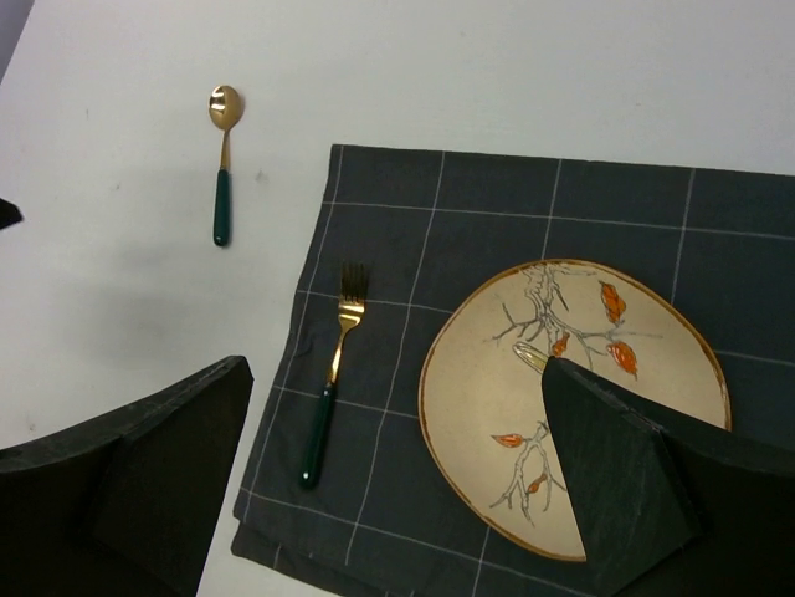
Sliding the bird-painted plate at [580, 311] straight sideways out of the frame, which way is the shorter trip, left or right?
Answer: right
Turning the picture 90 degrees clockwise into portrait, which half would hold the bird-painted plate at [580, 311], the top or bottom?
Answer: bottom
